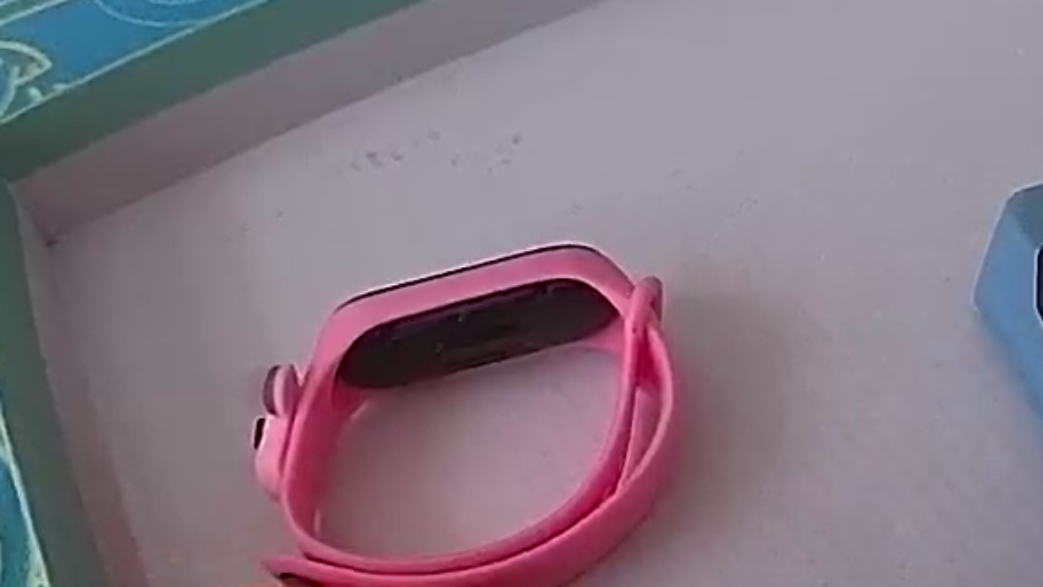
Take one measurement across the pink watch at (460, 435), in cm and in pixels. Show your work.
Physical size ≈ 6.1 cm
Edges: (256, 464), (675, 405)
Size in pixels = √((675 - 256)² + (464 - 405)²) = 423 px
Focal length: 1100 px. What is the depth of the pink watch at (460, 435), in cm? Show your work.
Distance = focal length × physical size / size in pixels = 1100 × 6.1 / 423 = 15.9 cm
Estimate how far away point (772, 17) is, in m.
0.22
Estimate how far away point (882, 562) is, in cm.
14.9
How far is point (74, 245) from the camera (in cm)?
20.7
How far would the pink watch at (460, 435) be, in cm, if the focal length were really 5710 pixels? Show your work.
Distance = focal length × physical size / size in pixels = 5710 × 6.1 / 423 = 82.3 cm
